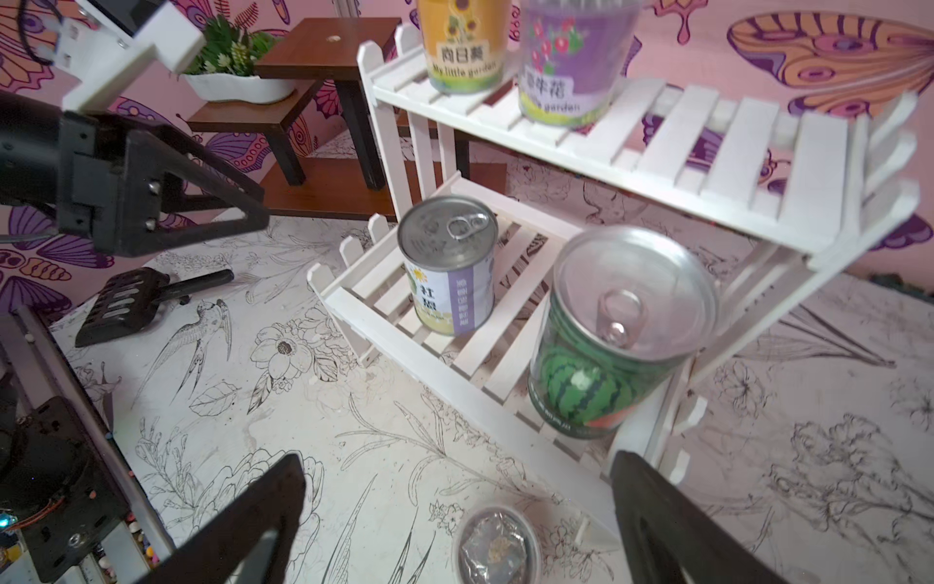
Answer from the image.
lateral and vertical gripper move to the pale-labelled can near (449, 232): left by 0.4 in; up by 0.5 in
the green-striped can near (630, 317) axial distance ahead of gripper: 2.7 in
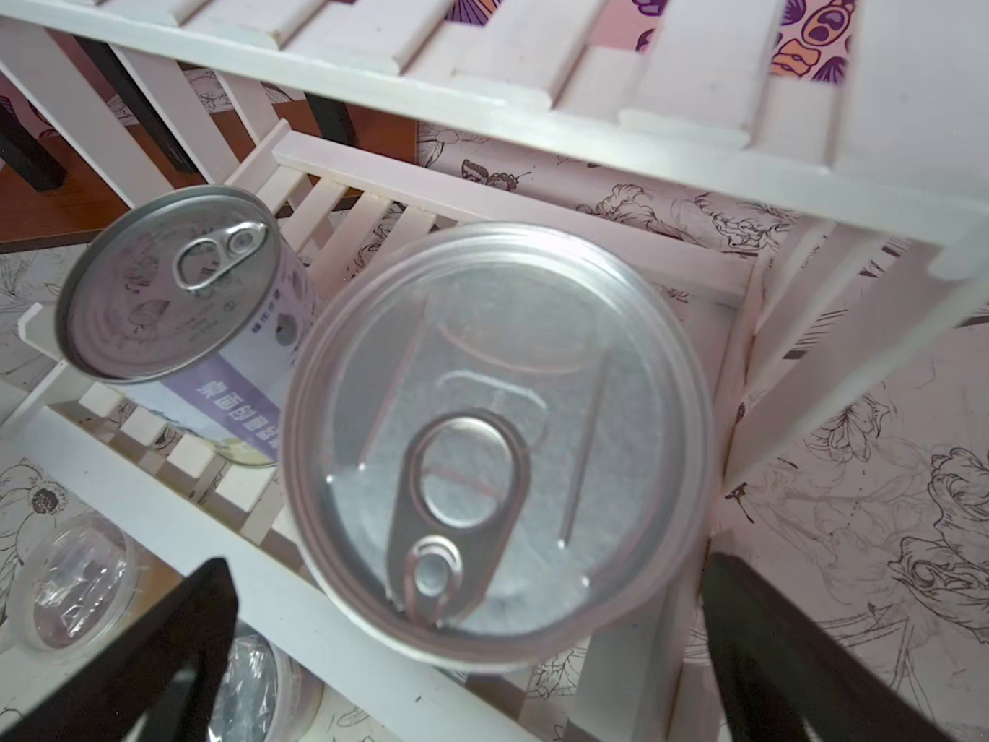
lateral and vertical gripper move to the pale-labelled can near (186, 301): left by 3.7 in; up by 0.8 in
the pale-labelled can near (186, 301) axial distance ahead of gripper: 3.1 in
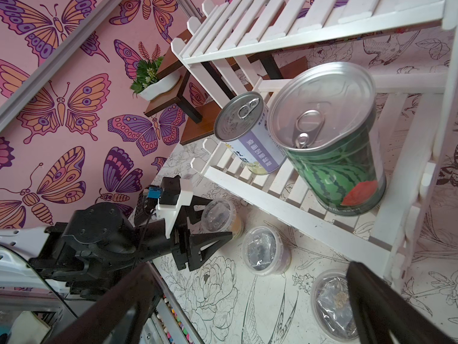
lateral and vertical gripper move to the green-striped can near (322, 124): right by 1.9 in; up by 1.8 in
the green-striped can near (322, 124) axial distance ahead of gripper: 2.7 in
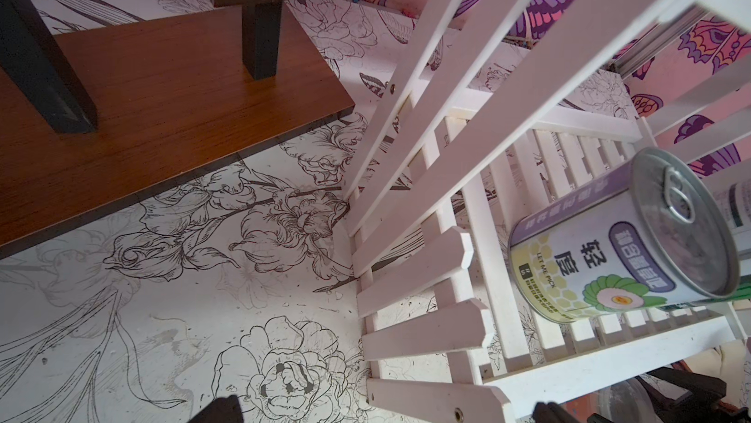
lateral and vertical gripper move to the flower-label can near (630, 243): right by 4.4 in; up by 0.9 in
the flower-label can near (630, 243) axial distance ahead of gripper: 2.6 in
